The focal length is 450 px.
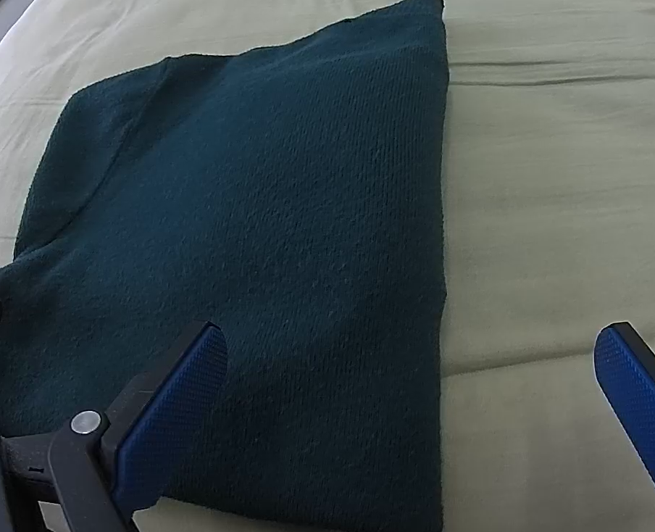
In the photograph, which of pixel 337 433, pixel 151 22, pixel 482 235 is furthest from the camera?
pixel 151 22

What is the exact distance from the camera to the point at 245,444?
16.8 centimetres

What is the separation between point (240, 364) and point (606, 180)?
0.214 meters

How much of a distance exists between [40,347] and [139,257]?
82 mm

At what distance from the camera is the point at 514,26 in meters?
0.289

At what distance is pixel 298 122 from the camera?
0.742 feet

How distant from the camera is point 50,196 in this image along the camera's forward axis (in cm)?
25.1

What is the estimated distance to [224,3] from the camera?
37.2 centimetres

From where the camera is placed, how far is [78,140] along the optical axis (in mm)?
269

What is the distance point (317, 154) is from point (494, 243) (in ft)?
0.324

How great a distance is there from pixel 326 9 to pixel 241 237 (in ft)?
0.778

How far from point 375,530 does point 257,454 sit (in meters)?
0.053

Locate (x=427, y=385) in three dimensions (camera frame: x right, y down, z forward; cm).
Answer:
(3.8, 4.8, 17.1)

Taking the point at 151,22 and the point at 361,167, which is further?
the point at 151,22

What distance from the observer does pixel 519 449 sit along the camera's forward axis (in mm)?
170

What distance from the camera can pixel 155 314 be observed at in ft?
0.667

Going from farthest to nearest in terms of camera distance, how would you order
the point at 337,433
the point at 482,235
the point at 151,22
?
the point at 151,22 > the point at 482,235 > the point at 337,433

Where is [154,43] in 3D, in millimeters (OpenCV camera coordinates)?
(-172, -199, 366)

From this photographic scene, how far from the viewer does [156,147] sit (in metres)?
0.257

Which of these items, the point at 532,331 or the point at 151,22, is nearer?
the point at 532,331

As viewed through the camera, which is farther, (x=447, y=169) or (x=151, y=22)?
(x=151, y=22)

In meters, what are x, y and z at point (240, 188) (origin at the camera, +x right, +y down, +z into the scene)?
(-0.044, -0.037, 0.219)

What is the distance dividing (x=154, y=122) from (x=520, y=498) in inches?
11.32
